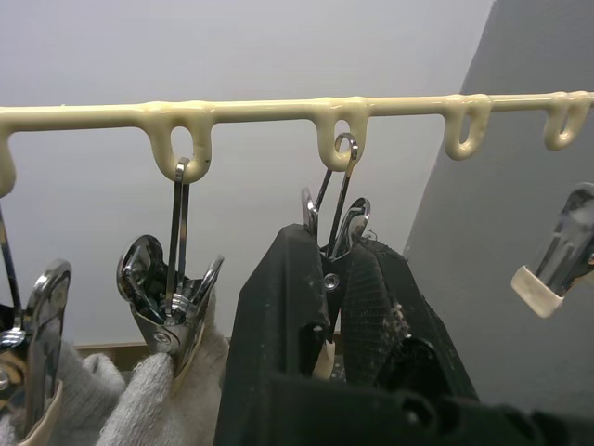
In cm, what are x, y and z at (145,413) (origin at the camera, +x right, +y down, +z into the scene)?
(-4.4, 5.6, 10.6)

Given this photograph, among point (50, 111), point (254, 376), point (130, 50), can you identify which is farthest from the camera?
point (130, 50)

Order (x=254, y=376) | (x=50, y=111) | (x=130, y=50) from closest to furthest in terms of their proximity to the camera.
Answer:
(x=254, y=376) < (x=50, y=111) < (x=130, y=50)

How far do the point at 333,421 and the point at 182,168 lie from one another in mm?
96

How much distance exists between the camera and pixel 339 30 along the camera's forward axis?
693mm

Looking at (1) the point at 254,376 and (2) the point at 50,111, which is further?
(2) the point at 50,111

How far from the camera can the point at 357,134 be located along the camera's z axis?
125 mm

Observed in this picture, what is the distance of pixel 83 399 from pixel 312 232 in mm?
105

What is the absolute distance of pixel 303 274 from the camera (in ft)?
0.25

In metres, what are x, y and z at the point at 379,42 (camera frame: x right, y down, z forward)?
(0.162, -0.357, 0.720)

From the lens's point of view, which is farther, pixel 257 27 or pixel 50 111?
pixel 257 27

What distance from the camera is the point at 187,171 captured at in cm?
12.4

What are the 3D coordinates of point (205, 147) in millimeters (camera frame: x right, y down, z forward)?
(-30, -25, 121)

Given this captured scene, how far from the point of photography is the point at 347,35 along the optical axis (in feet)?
2.30

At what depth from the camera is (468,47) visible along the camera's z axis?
0.77 meters

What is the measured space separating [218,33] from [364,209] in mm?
644

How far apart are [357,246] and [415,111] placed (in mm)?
68

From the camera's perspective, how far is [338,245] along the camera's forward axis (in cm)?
10.9

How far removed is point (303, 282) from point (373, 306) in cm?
1.5

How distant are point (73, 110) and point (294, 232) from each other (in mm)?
73

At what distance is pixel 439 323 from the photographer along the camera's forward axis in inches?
2.70

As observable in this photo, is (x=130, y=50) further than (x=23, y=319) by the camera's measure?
Yes

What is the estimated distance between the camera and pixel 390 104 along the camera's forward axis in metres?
0.13
